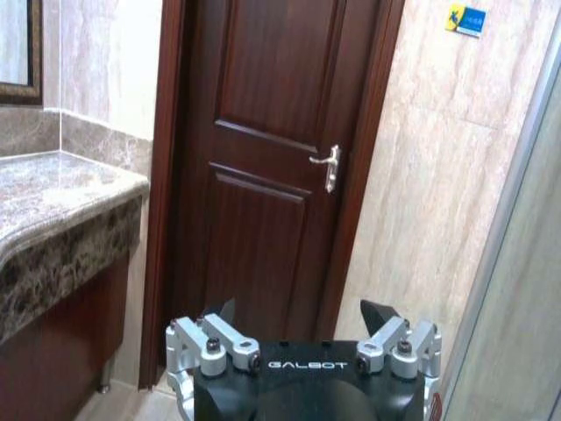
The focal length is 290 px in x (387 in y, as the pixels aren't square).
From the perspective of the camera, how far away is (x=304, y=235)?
3.982 ft

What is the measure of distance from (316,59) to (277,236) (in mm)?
552

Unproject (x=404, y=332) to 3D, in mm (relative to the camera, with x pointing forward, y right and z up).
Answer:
(149, 61, -47)

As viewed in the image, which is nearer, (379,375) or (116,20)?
(379,375)

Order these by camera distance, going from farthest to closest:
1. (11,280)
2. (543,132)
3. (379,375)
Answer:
(543,132) → (11,280) → (379,375)

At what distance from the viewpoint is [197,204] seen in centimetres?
122.1

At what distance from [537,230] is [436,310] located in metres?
0.388

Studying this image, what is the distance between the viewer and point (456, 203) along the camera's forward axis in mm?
1062

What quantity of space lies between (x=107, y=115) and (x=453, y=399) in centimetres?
156.3

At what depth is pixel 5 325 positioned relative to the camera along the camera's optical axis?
0.630 m

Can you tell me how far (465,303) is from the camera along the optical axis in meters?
1.120

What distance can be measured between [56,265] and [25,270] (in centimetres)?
9.1

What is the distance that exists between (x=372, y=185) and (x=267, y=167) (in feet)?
1.369

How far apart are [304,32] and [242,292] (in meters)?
0.845

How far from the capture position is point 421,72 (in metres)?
0.998

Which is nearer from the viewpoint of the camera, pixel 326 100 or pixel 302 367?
pixel 302 367

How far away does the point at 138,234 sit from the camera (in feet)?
3.776

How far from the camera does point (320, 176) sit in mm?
1169

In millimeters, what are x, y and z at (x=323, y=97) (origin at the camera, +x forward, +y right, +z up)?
(1121, 146, 334)

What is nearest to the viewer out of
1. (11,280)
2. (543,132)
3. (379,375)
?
(379,375)

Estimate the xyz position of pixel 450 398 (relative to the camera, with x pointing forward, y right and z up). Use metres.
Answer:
(1.110, 0.635, -0.546)

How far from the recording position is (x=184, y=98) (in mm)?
1114

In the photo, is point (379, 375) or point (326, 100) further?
point (326, 100)
